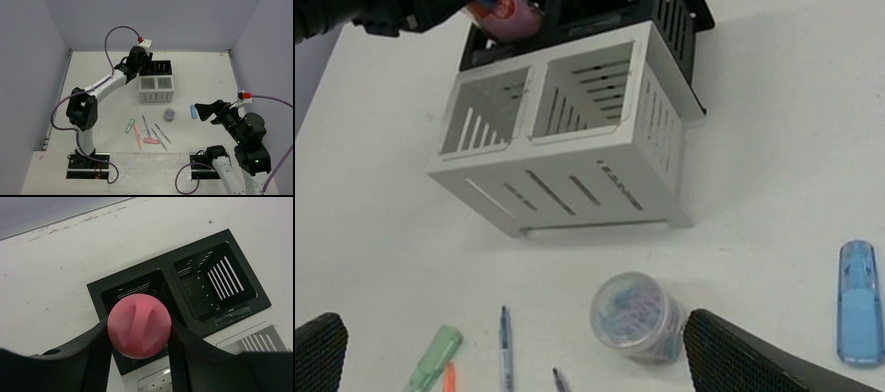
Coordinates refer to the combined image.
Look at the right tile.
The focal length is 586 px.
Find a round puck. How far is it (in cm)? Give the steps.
Position in the image: (638, 317)
Edges: (621, 354), (659, 286)
Span in the image = sqrt((659 - 621)**2 + (354 - 286)**2) = 78 px
True span ~ 5.6 cm
Depth = focal length * true span / span in the image = 586 * 5.6 / 78 = 42.1 cm
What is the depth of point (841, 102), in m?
0.452
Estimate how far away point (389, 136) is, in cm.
78.2
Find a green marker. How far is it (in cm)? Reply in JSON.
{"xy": [432, 363], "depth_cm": 55.9}
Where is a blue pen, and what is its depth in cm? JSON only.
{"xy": [509, 373], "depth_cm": 51.5}
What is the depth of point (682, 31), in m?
0.500
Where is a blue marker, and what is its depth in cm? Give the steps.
Position in the image: (860, 301)
Edges: (861, 240), (861, 366)
Span in the image = 366 - 240 = 126 px
True span ~ 8.6 cm
Depth = focal length * true span / span in the image = 586 * 8.6 / 126 = 40.0 cm
